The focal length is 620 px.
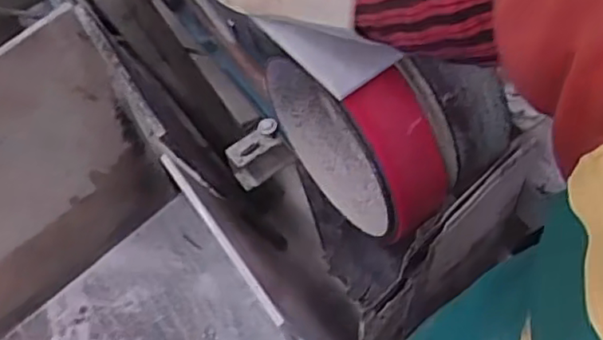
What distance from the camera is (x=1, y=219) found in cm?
114.4

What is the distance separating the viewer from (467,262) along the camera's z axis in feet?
3.128

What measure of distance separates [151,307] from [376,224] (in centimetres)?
71.6

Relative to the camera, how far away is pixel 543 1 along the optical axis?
0.305 meters

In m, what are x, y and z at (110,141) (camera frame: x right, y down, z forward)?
(-0.370, -0.055, 1.197)

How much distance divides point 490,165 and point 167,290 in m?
0.845

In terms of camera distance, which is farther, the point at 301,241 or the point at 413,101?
the point at 301,241

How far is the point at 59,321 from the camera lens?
1339 millimetres

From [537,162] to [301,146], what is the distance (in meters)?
0.334

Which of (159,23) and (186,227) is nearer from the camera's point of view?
(159,23)

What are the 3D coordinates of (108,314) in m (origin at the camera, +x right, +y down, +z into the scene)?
(-0.412, 0.310, 1.324)

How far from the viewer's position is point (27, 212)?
3.839 feet

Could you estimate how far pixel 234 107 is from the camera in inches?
56.84

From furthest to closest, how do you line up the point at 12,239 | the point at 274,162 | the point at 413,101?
the point at 12,239
the point at 274,162
the point at 413,101

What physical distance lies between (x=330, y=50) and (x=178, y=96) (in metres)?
0.635

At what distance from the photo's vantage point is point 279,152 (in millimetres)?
1020

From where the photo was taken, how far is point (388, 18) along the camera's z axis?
0.511 m

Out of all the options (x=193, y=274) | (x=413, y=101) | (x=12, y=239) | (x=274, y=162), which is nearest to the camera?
(x=413, y=101)

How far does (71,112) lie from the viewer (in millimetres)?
1100

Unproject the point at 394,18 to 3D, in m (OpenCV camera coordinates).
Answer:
(0.076, -0.123, 0.504)

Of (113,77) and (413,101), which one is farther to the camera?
(113,77)

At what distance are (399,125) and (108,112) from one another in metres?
0.664

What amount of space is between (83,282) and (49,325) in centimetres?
11.2
